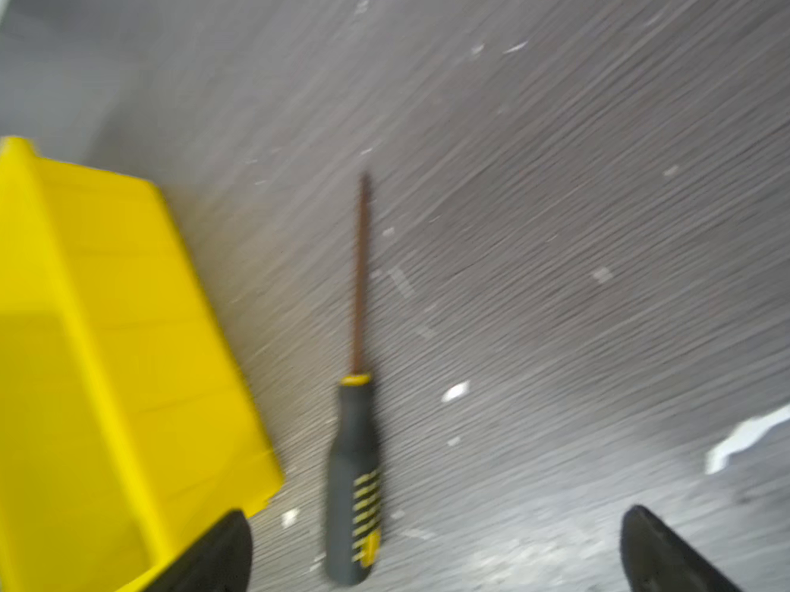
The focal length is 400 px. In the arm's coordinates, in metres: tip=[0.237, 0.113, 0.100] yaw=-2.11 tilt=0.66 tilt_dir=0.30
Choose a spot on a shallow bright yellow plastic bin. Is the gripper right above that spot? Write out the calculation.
Shallow bright yellow plastic bin: at (115, 440)
Where the gripper would land: (542, 408)
Error right in the picture ≈ -0.176 m
Error up in the picture ≈ -0.017 m
Picture right, in the arm's axes = (cos(yaw), sin(yaw)) = (cos(-2.11), sin(-2.11)) = (-0.513, -0.858)
Picture up, in the arm's axes = (-sin(yaw), cos(yaw)) = (0.858, -0.513)
Move = error right × picture right + error up × picture up = -0.176 × (-0.513, -0.858) + (-0.017) × (0.858, -0.513) = (0.076, 0.160) m
Target = tip + move = (0.237, 0.113) + (0.076, 0.160) = (0.313, 0.273) m
Distance to move = √(0.076² + 0.160²) = 0.177 m
Lined up (within 0.02 m)? 0.177 ≥ 0.02, so no
